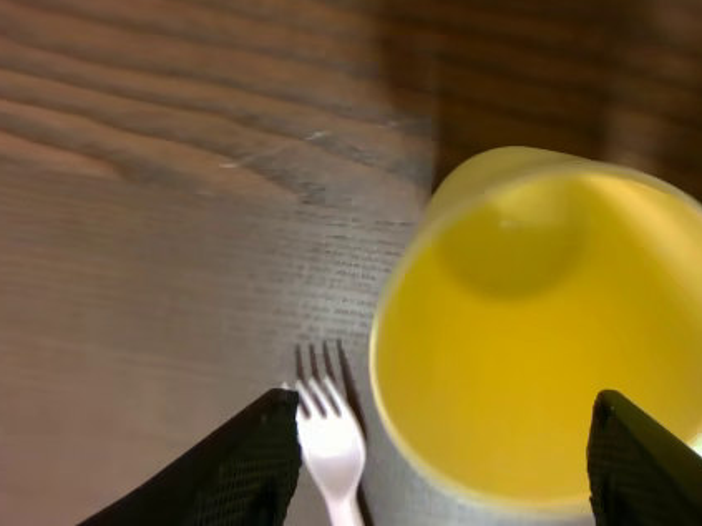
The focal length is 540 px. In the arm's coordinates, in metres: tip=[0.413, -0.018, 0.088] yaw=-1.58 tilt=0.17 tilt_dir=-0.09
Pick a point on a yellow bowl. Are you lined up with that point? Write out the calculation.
Yellow bowl: pixel (570, 292)
Spot straight below the gripper: (426, 253)
Error right in the picture ≈ 0.048 m
Error up in the picture ≈ -0.011 m
Picture right, in the arm's axes = (cos(yaw), sin(yaw)) = (cos(-1.58), sin(-1.58)) = (-0.009, -1.000)
Picture up, in the arm's axes = (-sin(yaw), cos(yaw)) = (1.000, -0.009)
Move = error right × picture right + error up × picture up = 0.048 × (-0.009, -1.000) + (-0.011) × (1.000, -0.009) = (-0.011, -0.048) m
Goal = tip + move = (0.413, -0.018) + (-0.011, -0.048) = (0.402, -0.066) m
Distance to move = √((-0.011)² + (-0.048)²) = 0.049 m
Lined up (within 0.02 m)? 0.049 ≥ 0.02, so no
